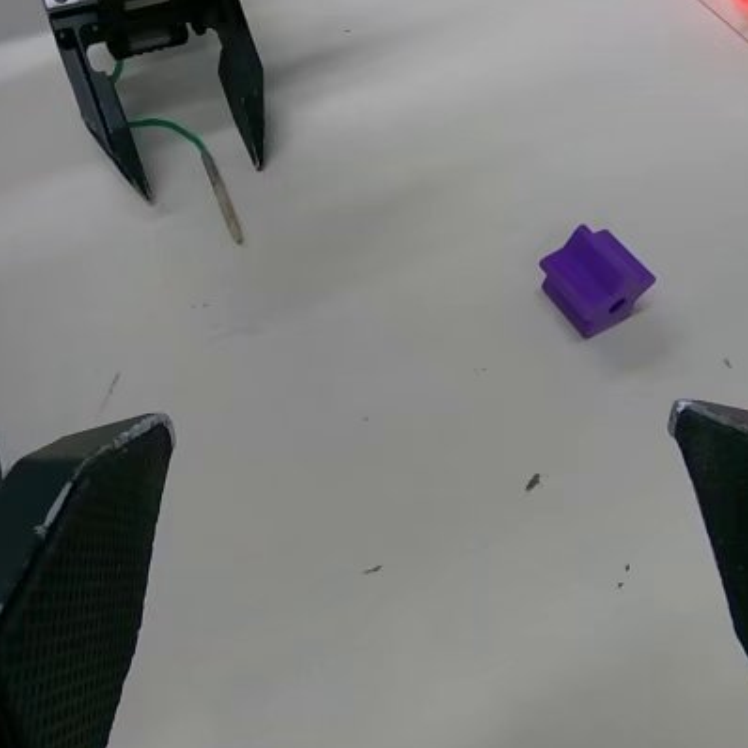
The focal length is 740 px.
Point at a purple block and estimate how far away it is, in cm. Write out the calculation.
Pixel: (596, 280)
Edge pixels: (564, 246), (626, 316)
Apparent span = sqrt((626 - 564)**2 + (316 - 246)**2) = 94 px
True span ~ 3.6 cm
Depth = focal length * true span / apparent span = 740 * 3.6 / 94 = 28.3 cm
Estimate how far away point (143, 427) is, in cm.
8.9
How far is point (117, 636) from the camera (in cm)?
8.0
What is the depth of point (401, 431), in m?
0.26
